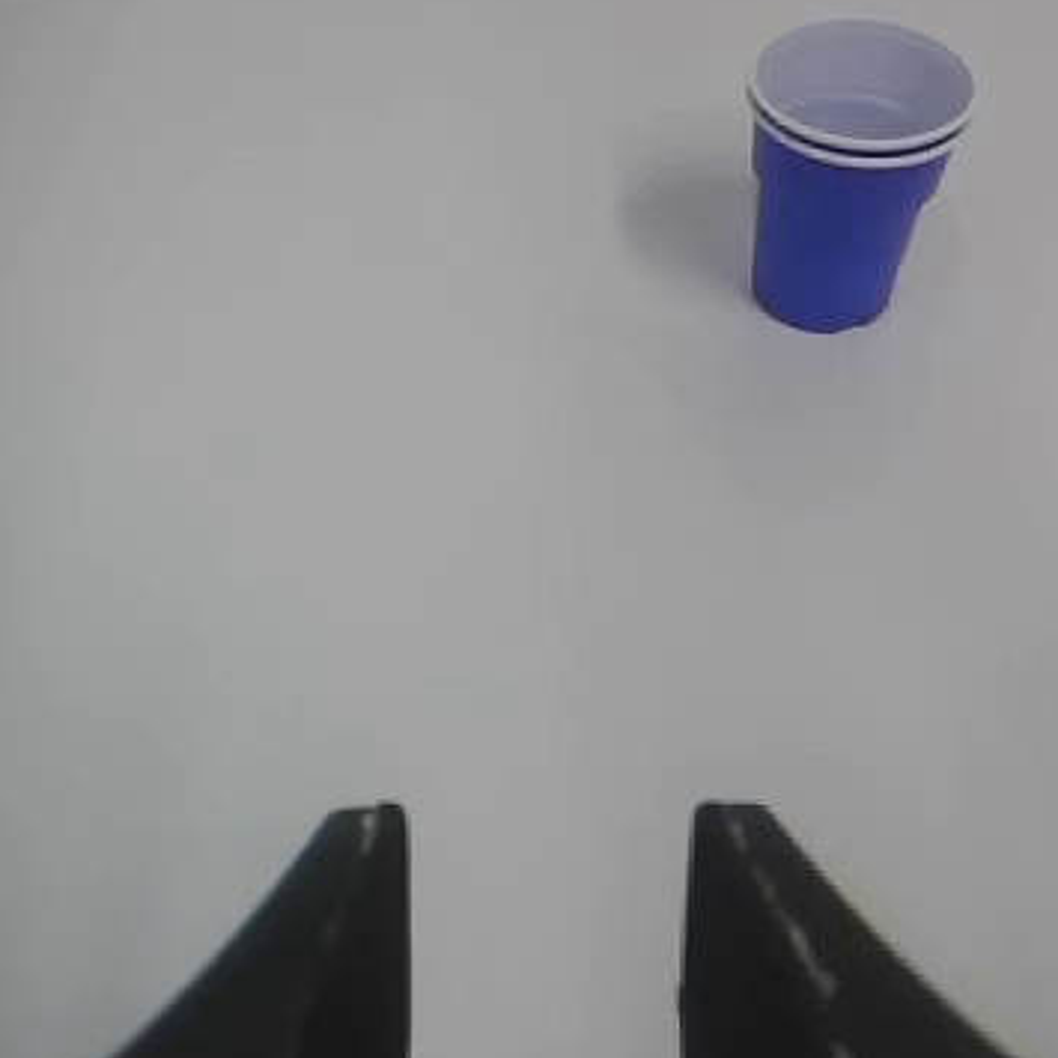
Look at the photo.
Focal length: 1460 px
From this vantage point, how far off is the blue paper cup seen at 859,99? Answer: Measured from the camera, the blue paper cup seen at 859,99 is 51.2 cm away.
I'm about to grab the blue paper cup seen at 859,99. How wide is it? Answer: The blue paper cup seen at 859,99 has a width of 5.8 cm.
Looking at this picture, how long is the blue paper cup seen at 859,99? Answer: The estimate for the length of the blue paper cup seen at 859,99 is 10.2 cm.
